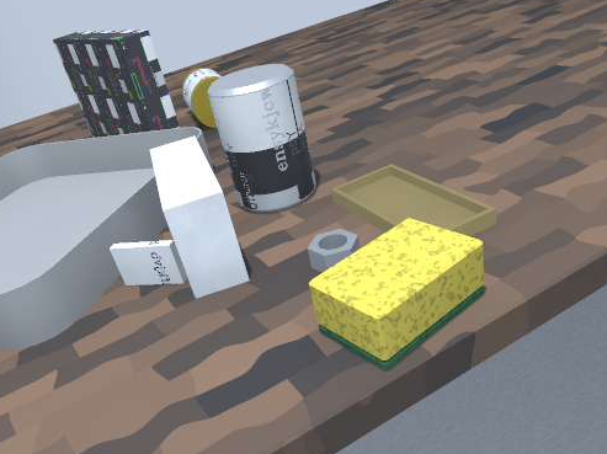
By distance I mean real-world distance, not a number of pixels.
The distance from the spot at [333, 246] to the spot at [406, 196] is 9.2 centimetres.
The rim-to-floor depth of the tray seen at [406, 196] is 0.8 centimetres.
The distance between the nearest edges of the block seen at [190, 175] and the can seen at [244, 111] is 2.0 centimetres.
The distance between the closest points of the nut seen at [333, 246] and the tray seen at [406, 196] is 3.0 centimetres.
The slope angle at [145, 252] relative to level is 88°.
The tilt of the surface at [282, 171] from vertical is 0°.
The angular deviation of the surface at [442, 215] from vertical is 90°.
